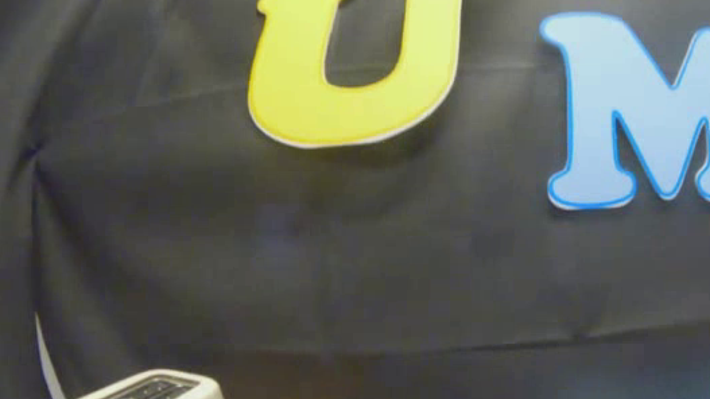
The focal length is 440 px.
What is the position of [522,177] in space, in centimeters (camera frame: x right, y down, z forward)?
(20.3, -3.3, 49.9)

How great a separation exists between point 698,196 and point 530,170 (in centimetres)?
23.4

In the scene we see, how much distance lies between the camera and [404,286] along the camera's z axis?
526mm

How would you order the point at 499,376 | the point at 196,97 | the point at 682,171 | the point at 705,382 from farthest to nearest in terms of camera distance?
the point at 196,97 → the point at 682,171 → the point at 499,376 → the point at 705,382

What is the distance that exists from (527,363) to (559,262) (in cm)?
18.0

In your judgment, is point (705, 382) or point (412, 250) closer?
point (705, 382)

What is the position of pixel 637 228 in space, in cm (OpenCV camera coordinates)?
(34.5, 3.8, 44.6)

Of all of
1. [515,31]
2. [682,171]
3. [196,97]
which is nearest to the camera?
[682,171]

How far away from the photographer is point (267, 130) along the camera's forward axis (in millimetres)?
592

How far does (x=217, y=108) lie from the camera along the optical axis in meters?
0.622

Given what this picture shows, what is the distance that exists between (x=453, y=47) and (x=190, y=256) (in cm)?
49.3

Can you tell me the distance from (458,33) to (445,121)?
0.490ft

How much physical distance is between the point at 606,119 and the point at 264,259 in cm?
49.9

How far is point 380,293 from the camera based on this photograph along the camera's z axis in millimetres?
533

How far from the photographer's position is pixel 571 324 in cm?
46.0

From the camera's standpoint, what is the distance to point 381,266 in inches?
21.09

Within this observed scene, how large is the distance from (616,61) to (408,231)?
0.384 meters

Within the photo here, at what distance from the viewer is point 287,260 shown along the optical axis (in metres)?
0.570

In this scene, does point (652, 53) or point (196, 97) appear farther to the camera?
point (196, 97)

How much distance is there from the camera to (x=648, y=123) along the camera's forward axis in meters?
0.457

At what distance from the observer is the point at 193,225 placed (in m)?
0.614

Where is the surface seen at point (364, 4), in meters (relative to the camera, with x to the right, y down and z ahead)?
(-0.014, -0.326, 0.594)

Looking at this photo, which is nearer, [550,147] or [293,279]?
[550,147]
